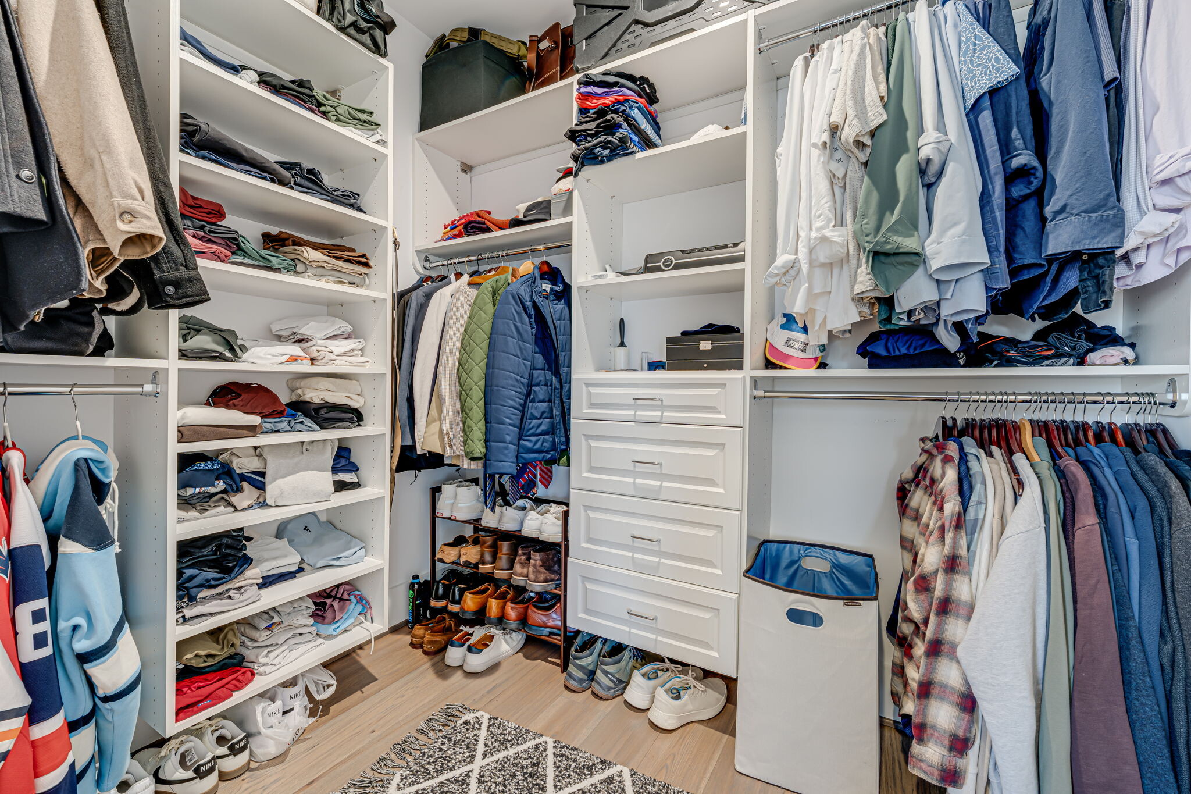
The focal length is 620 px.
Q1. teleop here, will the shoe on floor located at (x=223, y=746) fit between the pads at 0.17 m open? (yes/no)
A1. yes

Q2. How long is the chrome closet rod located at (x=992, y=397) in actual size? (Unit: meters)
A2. Somewhere around 1.02 m.

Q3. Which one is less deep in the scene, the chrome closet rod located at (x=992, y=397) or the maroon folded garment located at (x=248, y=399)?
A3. Should be the chrome closet rod.

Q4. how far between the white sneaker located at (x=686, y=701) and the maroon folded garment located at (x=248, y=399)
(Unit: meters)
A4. Estimated: 1.56 m.

